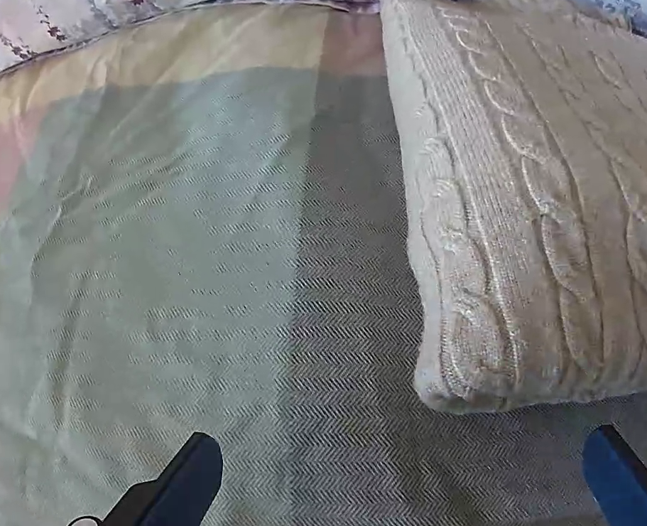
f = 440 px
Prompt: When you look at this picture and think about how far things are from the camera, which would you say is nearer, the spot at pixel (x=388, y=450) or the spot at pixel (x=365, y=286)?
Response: spot at pixel (x=388, y=450)

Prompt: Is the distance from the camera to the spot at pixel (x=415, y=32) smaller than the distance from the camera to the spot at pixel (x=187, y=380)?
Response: No

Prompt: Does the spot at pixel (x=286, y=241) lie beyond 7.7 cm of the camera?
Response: Yes

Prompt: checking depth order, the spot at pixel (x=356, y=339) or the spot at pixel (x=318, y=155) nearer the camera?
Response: spot at pixel (x=356, y=339)

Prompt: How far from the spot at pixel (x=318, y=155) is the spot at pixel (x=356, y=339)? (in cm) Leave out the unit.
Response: 8.7

